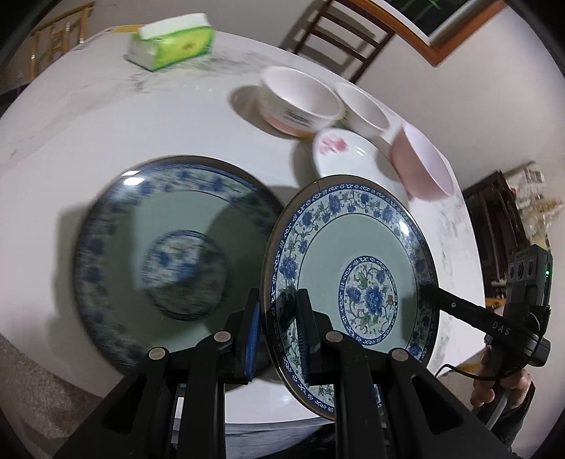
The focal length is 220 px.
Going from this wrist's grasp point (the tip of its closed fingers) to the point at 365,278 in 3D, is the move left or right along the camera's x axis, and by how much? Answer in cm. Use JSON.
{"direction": "right", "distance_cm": 6.9}

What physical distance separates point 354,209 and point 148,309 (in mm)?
181

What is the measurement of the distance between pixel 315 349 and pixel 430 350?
169mm

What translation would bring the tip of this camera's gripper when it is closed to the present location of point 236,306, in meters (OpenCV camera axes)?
(-0.036, 0.018, 0.036)

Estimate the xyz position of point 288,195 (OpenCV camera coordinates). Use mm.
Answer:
(8, -50, 235)

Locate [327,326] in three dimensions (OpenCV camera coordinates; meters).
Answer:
(0.020, 0.038, 0.088)

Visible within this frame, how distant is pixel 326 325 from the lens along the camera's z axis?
90mm

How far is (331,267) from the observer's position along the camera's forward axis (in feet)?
0.50

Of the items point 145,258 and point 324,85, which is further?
point 324,85

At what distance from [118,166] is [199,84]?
18.2cm

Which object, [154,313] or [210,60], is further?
[210,60]

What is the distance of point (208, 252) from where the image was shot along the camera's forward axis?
0.567 ft

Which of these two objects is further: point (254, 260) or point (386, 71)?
point (386, 71)

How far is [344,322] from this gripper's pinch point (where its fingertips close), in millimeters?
56

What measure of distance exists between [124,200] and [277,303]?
149mm

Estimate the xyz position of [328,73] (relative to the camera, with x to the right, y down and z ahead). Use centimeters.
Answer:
(12.3, -43.5, 43.6)

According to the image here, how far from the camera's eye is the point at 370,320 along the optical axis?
160 mm

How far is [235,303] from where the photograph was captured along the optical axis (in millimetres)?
167

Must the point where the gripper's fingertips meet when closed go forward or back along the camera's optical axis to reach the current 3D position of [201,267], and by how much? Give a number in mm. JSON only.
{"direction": "forward", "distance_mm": 36}

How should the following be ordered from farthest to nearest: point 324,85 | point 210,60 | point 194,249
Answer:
point 210,60, point 324,85, point 194,249

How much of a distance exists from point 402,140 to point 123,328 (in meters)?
0.40

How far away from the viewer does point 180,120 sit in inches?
8.34

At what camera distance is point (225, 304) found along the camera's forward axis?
164mm

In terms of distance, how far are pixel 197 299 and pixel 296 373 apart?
0.09 m

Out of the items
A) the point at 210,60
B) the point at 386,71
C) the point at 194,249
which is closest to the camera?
the point at 194,249

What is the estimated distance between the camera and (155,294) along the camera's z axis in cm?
14.2

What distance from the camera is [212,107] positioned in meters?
0.24
